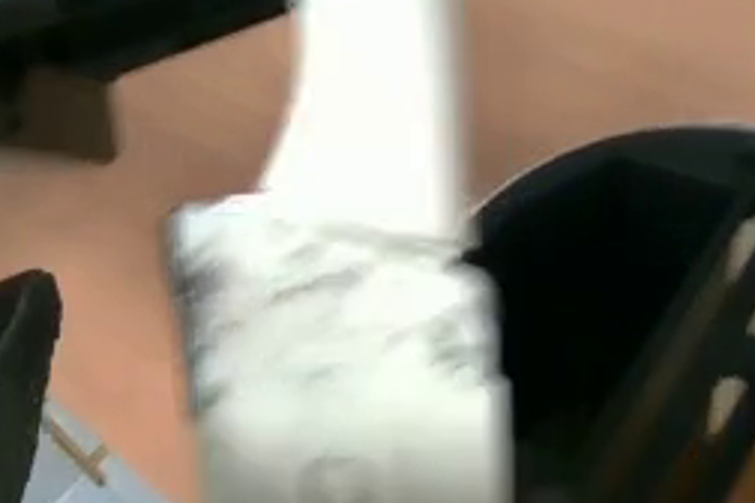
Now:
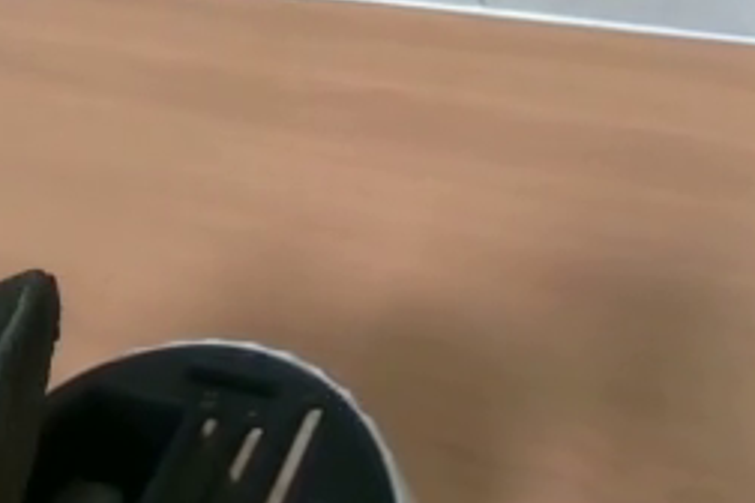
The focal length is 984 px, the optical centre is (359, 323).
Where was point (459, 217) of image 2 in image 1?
out of view
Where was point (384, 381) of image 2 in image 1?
out of view
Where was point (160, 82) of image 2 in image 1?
out of view
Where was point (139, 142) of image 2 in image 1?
out of view
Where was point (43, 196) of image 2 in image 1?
hidden
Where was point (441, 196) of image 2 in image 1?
out of view
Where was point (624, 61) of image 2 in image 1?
out of view
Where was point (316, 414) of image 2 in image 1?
out of view
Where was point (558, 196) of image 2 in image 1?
out of view
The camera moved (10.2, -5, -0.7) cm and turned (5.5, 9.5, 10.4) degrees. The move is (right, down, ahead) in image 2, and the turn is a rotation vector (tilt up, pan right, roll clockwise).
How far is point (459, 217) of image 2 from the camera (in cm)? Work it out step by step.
Same point in image 1: out of view, so can't triangulate
Estimated depth ≈ 59.9 cm
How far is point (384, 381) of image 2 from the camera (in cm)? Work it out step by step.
Same point in image 1: out of view, so can't triangulate
Estimated depth ≈ 53.1 cm
